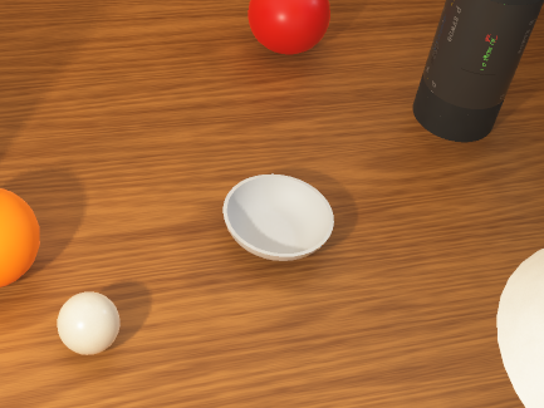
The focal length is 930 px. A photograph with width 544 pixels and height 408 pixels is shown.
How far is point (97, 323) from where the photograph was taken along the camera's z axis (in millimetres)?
619

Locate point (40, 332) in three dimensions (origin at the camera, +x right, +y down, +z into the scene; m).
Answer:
(-0.163, 0.091, 0.653)

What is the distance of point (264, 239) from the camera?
736 mm

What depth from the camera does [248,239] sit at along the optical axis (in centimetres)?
73.3

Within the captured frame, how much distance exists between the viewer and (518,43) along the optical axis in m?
0.781

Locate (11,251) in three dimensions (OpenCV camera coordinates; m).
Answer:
(-0.179, 0.033, 0.635)

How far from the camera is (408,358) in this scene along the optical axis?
2.239ft

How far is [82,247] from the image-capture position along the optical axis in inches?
27.94

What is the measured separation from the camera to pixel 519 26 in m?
0.766

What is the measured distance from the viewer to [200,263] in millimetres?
716

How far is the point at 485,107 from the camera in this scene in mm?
827
